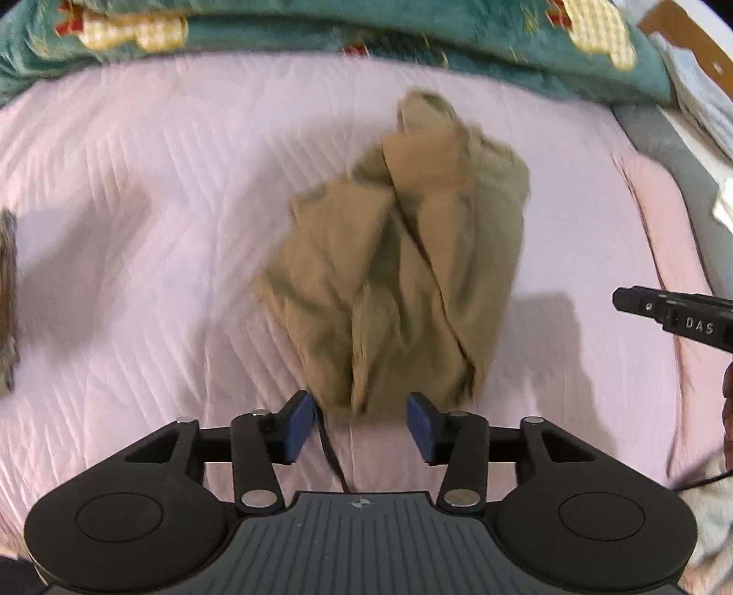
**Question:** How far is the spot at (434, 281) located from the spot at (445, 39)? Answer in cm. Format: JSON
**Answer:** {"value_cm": 45.4}

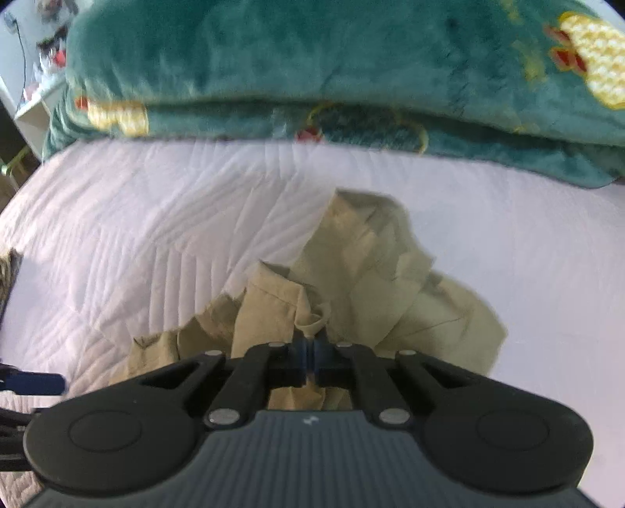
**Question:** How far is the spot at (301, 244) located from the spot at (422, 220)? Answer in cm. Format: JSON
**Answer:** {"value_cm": 13.5}

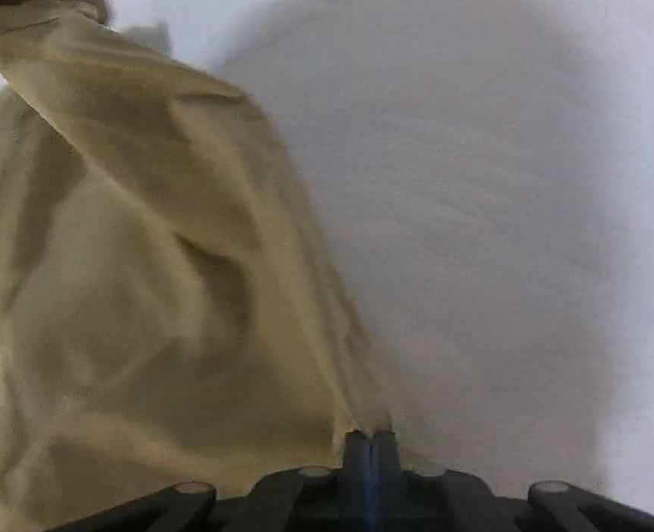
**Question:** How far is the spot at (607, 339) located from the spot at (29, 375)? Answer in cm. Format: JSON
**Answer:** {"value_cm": 30.7}

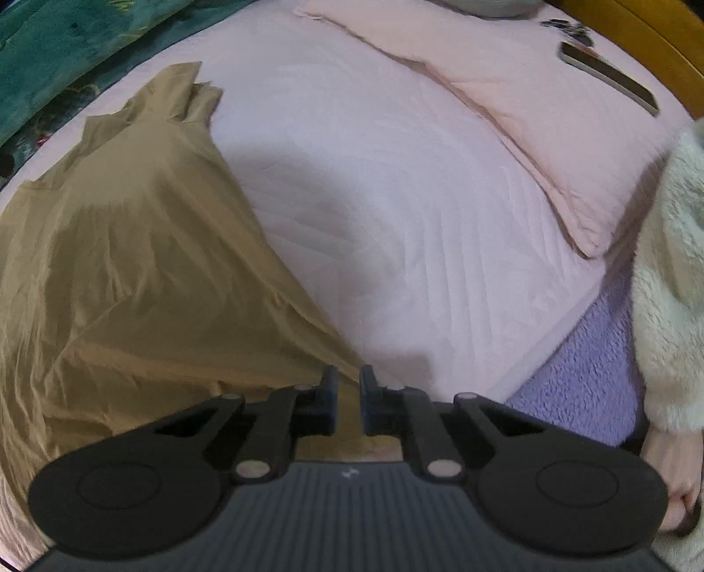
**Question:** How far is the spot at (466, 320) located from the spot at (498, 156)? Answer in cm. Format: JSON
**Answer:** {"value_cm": 19.4}

